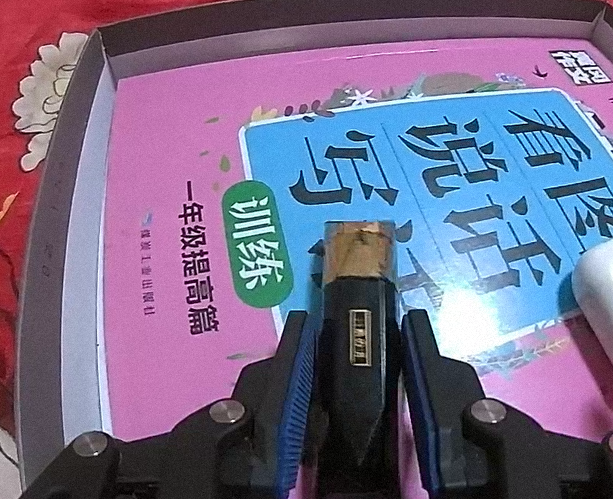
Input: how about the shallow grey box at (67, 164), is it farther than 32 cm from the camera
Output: No.
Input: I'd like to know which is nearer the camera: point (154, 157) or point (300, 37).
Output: Point (154, 157).
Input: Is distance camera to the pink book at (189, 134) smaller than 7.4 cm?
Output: No.
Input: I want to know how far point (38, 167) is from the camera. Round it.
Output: 17 cm.
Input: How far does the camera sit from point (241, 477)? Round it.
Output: 7 cm.
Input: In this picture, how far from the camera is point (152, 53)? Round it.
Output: 20 cm.
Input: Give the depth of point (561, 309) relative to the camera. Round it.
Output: 14 cm.
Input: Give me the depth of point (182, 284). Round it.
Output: 15 cm.
